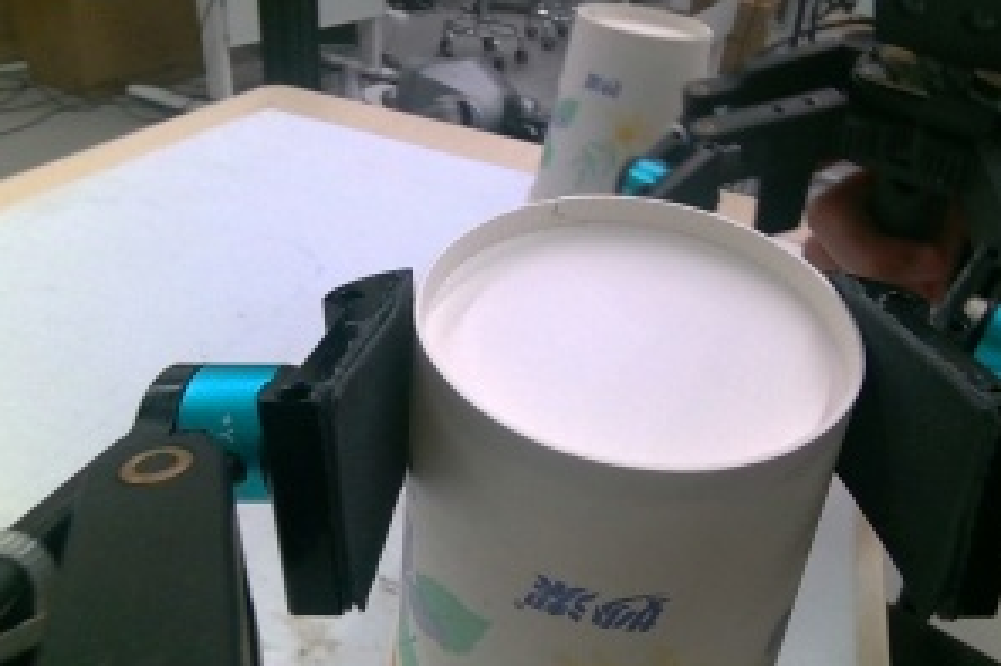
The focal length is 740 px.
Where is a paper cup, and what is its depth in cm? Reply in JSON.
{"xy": [644, 360], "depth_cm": 8.7}
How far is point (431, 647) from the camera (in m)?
0.09
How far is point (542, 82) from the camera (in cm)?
294.8
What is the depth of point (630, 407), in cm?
8.1
